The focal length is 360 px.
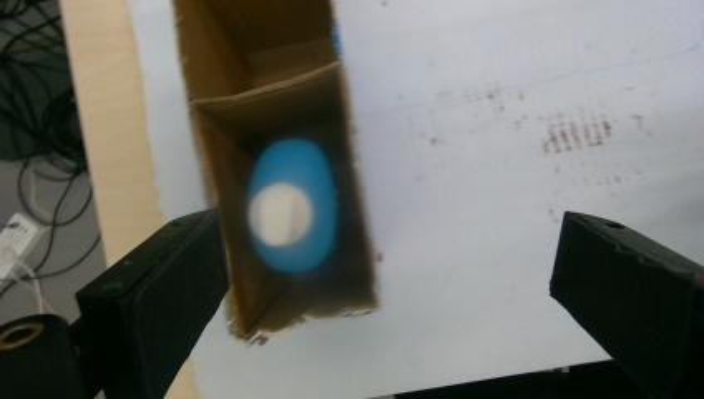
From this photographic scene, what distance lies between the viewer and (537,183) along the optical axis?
0.377m

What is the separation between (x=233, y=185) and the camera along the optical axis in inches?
10.27

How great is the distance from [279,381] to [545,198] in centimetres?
34.4

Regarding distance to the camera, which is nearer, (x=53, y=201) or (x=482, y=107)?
(x=482, y=107)

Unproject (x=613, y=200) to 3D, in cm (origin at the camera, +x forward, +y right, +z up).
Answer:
(37.4, 27.3, 0.0)

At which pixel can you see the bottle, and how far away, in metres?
[294, 206], 0.189 metres

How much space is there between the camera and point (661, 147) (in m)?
0.372

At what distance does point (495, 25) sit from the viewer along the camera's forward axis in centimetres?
37.8

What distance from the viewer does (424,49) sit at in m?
0.382

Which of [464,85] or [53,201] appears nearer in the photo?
[464,85]

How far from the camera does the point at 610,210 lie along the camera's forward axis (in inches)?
14.74

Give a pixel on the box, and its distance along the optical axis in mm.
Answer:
(218,157), 244 mm

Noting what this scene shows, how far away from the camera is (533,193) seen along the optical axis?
377 millimetres

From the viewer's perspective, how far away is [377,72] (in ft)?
1.259

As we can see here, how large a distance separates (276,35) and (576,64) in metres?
0.312

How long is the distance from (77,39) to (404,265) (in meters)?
0.453

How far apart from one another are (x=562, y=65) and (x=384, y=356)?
0.360 metres

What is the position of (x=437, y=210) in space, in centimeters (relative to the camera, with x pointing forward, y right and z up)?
(38.2, 9.0, -1.1)
